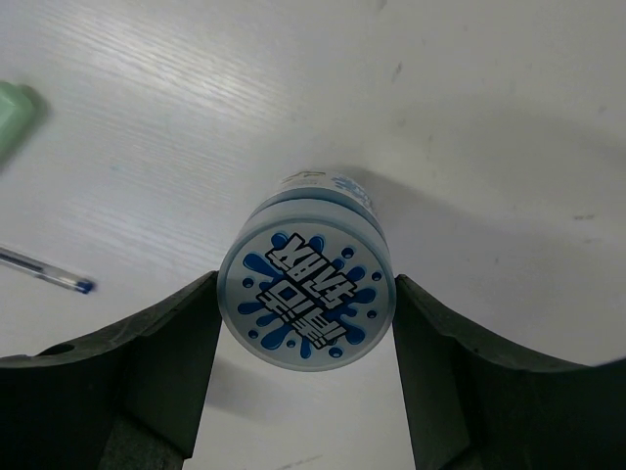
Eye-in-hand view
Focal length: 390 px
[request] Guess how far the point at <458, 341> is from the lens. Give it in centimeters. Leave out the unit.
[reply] 8.1
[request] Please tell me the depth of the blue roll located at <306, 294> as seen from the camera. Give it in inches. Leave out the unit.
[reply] 5.3
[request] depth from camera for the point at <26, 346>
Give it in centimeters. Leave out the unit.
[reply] 28.8
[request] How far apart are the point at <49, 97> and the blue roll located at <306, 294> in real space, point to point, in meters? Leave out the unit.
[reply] 0.217
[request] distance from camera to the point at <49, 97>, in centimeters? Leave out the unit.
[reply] 23.3
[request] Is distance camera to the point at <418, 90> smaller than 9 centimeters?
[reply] No
